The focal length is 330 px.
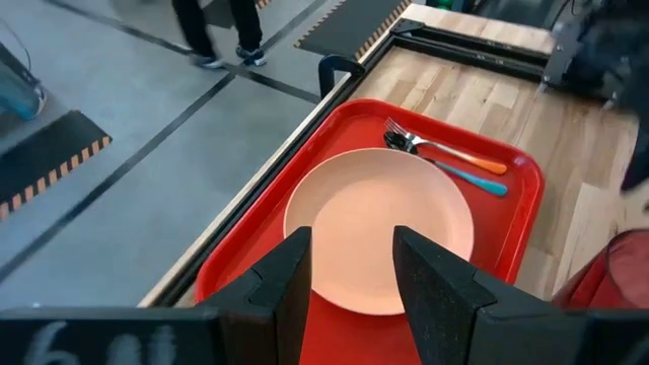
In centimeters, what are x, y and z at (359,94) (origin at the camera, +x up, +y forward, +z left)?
(18.0, 65.3, -6.5)

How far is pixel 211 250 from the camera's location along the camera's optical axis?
0.467 metres

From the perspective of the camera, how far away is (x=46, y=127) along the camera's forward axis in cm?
202.2

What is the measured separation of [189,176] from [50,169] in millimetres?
838

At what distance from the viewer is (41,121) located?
2066mm

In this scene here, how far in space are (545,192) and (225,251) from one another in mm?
479

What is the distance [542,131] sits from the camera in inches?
22.00

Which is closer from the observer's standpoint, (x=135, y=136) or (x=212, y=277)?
(x=212, y=277)

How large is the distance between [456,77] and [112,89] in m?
2.353

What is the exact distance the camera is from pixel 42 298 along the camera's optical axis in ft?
4.537

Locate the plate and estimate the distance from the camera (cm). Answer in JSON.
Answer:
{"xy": [377, 228], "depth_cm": 47.3}

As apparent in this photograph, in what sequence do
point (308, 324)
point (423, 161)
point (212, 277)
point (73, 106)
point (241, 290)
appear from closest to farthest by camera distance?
point (241, 290) < point (308, 324) < point (212, 277) < point (423, 161) < point (73, 106)

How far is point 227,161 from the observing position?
1735 millimetres

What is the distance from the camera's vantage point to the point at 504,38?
0.709m

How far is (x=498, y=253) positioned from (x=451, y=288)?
0.433 metres

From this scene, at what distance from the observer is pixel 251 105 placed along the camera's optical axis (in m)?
1.978

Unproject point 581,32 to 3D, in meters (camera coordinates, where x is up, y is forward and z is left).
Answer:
(0.256, 0.546, -0.429)

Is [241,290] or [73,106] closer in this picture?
[241,290]
